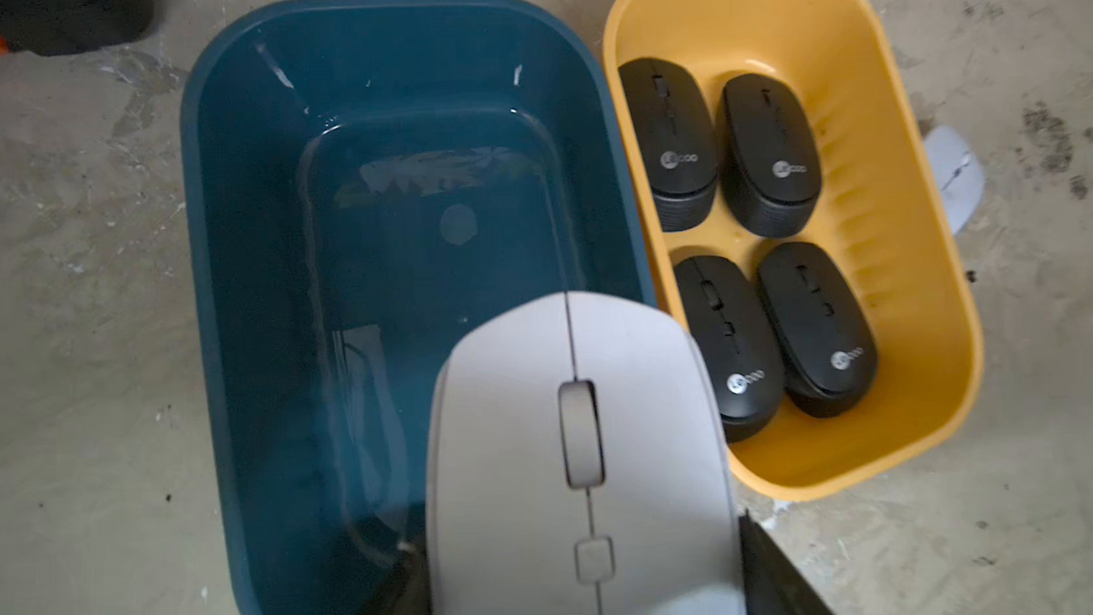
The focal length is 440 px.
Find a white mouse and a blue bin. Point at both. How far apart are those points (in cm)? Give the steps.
White mouse: at (587, 564), depth ~ 7.6 cm
Blue bin: at (408, 186), depth ~ 23.3 cm
Offset in the image plane ~ 13.9 cm
Depth offset = 23.3 - 7.6 = 15.7 cm
Straight-line distance = sqrt(offset in the image plane**2 + depth offset**2) = sqrt(13.9**2 + 15.7**2) = 21.0 cm
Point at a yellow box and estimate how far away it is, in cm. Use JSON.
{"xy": [776, 16], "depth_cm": 25.9}
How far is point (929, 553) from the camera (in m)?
0.28
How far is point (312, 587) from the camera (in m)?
0.17
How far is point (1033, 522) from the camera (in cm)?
30.3
